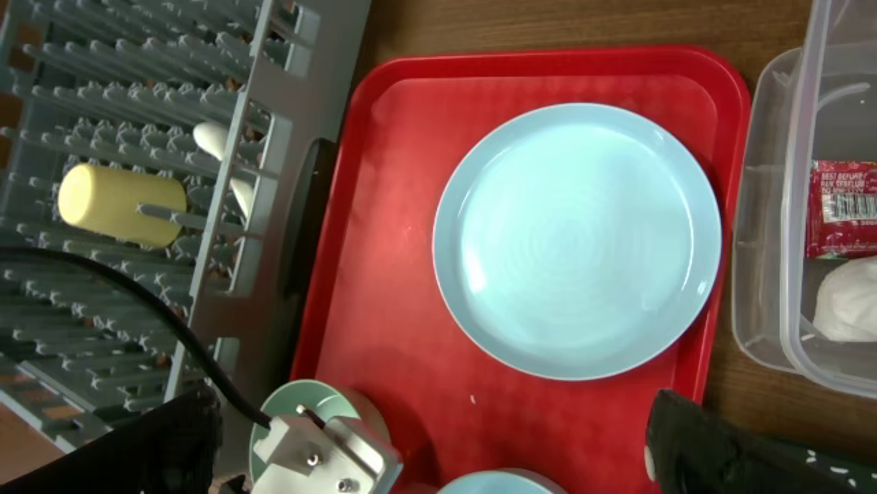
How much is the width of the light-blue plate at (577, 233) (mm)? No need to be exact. 185 millimetres
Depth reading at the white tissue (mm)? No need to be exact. 217 millimetres
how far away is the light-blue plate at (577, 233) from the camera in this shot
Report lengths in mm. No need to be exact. 307 millimetres
